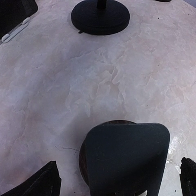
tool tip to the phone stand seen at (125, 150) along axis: 1.5 cm
